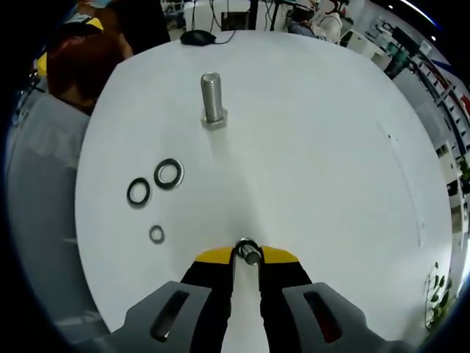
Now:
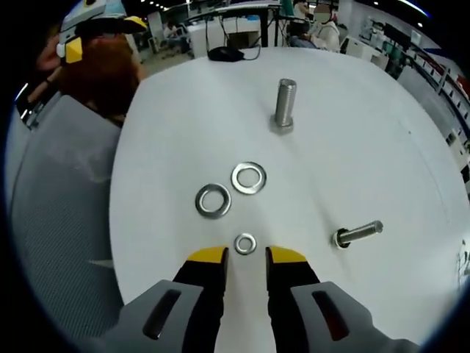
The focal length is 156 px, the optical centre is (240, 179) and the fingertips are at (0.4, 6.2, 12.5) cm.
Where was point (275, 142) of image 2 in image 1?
[204, 138]
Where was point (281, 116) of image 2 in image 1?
[210, 110]
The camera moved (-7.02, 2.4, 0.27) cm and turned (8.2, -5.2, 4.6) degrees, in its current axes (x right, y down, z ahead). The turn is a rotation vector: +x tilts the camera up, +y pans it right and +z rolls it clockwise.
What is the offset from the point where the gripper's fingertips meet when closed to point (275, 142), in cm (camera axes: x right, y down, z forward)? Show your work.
Same point in image 1: (204, 138)
Lens distortion: small
Corrected for the turn = (204, 138) rotated by (-8.2, 5.2, -4.6) degrees = (217, 164)
Parallax in x = 217 - 275 = -58 px
Pixels from centre = 217 - 240 = -23 px
Depth = (focal length * move right - pixels from centre * move ahead) / parallax = (156 * (-7.02) - (-23) * 0.27) / (-58) = (-1095.12 - (-6.21)) / (-58) = -1088.91 / (-58) = 18.8 cm
Right of the camera ~ 4.3 cm
Down from the camera ~ -4.6 cm
Offset = (right, down, depth) - fingertips = (4.3, -4.6, 18.8) - (0.4, 6.2, 12.5) = (3.9, -10.8, 6.3) cm
Would closing now pinch that exact spot? no
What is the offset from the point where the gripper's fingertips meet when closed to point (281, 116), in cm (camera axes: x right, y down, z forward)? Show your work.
Same point in image 1: (210, 110)
Lens distortion: too large to triangulate
Depth by eye ~ 16.7 cm
Right of the camera ~ 4.8 cm
Down from the camera ~ -7.3 cm
Offset = (right, down, depth) - fingertips = (4.8, -7.3, 16.7) - (0.4, 6.2, 12.5) = (4.4, -13.5, 4.2) cm
Would closing now pinch that exact spot? no
